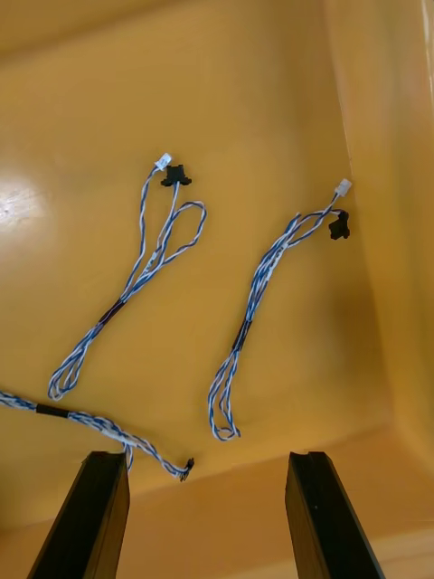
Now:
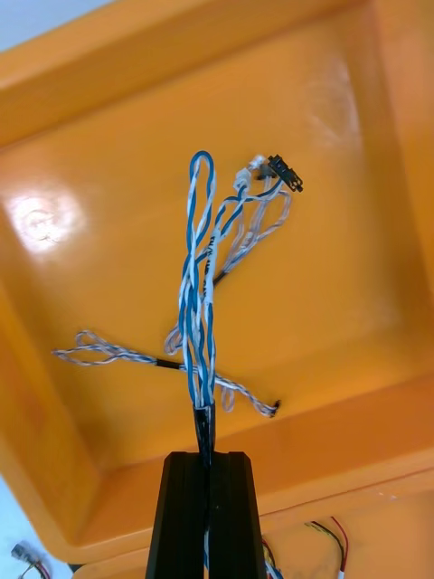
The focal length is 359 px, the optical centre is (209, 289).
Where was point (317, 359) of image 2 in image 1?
[240, 411]
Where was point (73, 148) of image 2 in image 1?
out of view
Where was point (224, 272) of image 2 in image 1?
[122, 302]
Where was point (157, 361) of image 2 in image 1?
[38, 407]
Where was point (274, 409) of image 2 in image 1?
[185, 470]
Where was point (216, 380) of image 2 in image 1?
[112, 434]
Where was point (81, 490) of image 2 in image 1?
out of view
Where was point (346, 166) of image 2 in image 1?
[280, 174]
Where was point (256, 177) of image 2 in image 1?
[162, 182]
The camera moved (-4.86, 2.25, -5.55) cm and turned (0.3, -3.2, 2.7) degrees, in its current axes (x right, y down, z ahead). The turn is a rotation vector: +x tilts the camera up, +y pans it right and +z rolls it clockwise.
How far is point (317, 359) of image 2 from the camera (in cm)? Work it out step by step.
Match in image 1: (240, 411)
Lens distortion: small
Corrected for the turn = (240, 411) rotated by (-0.3, 3.2, -2.7) degrees = (266, 412)
Parallax in y = 412 − 359 = 53 px
Pixels from centre = 412 − 289 = 123 px
Depth = (focal length × move down − pixels from centre × move ahead) / parallax = (359 × 2.25 − 123 × (-5.55)) / 53 = (807.75 − (-682.65)) / 53 = 1490.4 / 53 = 28.1 cm
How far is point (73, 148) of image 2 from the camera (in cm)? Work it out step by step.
Match in image 1: out of view, so can't triangulate
Depth by eye ≈ 24.1 cm
